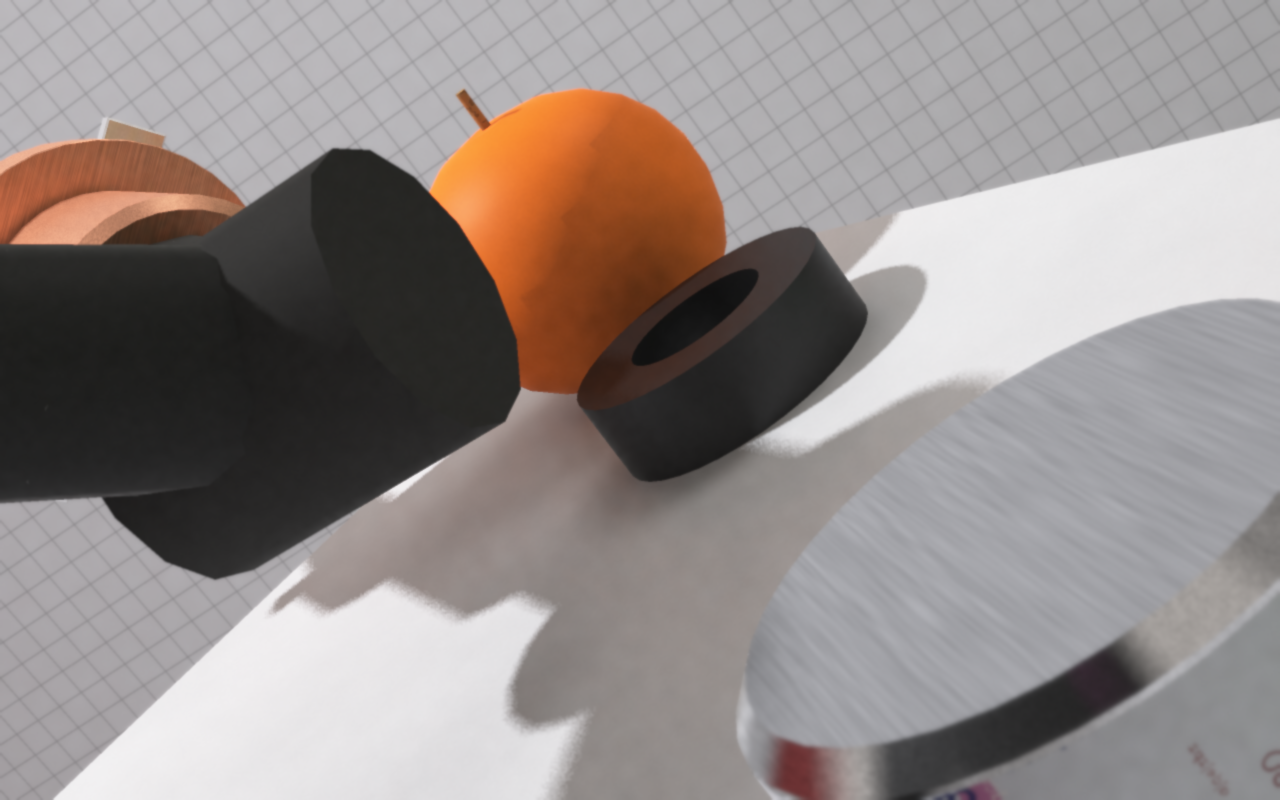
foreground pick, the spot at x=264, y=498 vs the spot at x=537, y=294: spot at x=264, y=498
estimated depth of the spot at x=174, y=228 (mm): 468
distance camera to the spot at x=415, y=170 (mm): 2700
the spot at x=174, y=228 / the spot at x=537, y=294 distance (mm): 81
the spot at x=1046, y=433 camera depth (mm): 274
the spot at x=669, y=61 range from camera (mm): 2632
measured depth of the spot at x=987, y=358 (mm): 407
